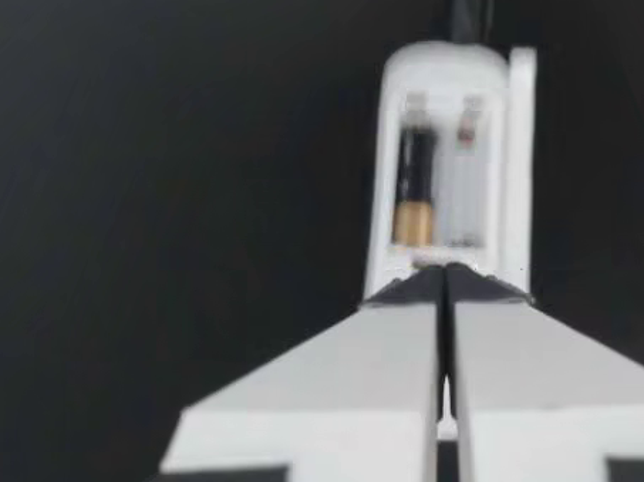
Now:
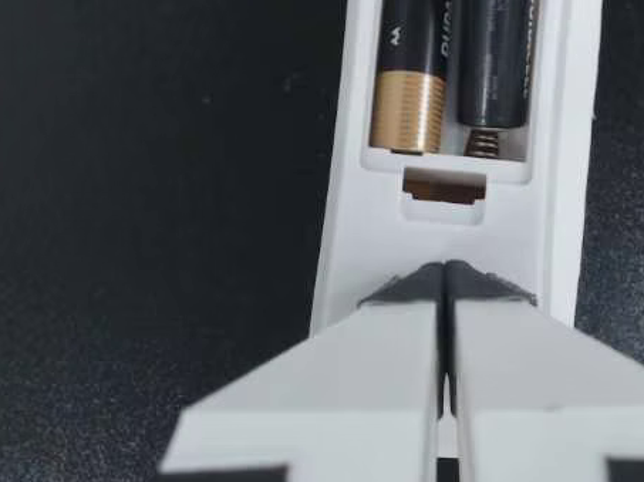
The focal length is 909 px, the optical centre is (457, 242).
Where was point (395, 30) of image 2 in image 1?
[405, 183]
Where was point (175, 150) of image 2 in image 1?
[269, 273]
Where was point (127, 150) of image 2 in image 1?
[239, 275]
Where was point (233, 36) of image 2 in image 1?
[305, 205]
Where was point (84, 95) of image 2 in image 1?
[213, 244]
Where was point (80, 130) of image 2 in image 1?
[210, 264]
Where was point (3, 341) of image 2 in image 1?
[155, 398]
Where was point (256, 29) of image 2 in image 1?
[319, 200]
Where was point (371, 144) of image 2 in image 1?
[392, 242]
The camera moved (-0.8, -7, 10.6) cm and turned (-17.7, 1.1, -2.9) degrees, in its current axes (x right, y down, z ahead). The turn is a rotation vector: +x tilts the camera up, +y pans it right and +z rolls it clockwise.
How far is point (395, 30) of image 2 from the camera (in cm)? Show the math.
Same point in image 1: (405, 183)
Lens distortion: small
Without the rotation = (405, 183) rotated by (17.7, -1.1, 2.9) degrees = (394, -118)
Shift in y = -118 - 30 = -148 px
Pixels from centre = -118 - 242 = -360 px
Depth = (focal length * move down - pixels from centre * move ahead) / shift = (909 * (-7) - (-360) * 10.6) / (-148) = (-6363 - (-3816)) / (-148) = -2547 / (-148) = 17.2 cm
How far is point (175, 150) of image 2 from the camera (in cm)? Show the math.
Same point in image 1: (269, 273)
Lens distortion: small
Without the rotation = (269, 273) rotated by (17.7, -1.1, 2.9) degrees = (249, -25)
Shift in y = -25 - 150 = -175 px
Pixels from centre = -25 - 242 = -267 px
Depth = (focal length * move down - pixels from centre * move ahead) / shift = (909 * (-7) - (-267) * 10.6) / (-175) = (-6363 - (-2830.2)) / (-175) = -3532.8 / (-175) = 20.2 cm
